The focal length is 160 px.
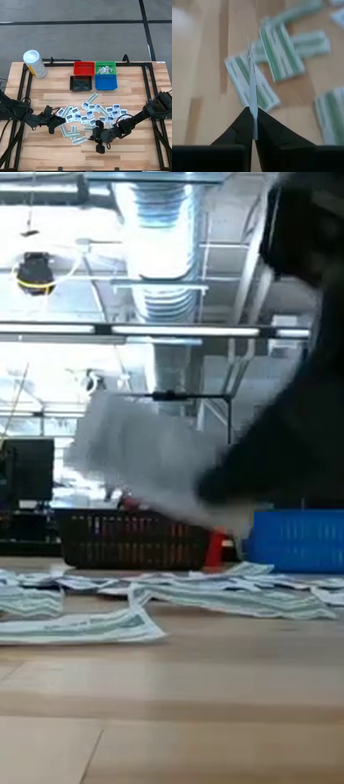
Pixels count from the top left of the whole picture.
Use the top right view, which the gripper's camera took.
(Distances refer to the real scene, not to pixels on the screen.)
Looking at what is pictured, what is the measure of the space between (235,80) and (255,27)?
0.300 ft

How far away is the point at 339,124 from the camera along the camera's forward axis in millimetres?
137

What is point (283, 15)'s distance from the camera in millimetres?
221

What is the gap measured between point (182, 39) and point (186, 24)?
41 millimetres

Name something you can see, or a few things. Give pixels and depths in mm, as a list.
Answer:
- packets (276, 52): 188 mm

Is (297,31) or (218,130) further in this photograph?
(297,31)

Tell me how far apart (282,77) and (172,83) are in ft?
0.459

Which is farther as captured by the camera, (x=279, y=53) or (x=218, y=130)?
(x=279, y=53)

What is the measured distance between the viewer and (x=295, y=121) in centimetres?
14.4

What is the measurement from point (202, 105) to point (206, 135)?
3.5cm

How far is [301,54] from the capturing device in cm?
18.4

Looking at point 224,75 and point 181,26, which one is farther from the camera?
point 181,26

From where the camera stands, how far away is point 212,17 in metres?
0.258

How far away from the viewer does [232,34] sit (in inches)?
8.83

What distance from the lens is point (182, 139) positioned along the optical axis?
0.150 metres

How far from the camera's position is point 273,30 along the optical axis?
0.688 feet

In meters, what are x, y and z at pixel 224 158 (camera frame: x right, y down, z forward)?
(-0.008, 0.017, 0.035)

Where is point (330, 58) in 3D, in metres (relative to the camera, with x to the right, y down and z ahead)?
(0.076, -0.030, 0.175)
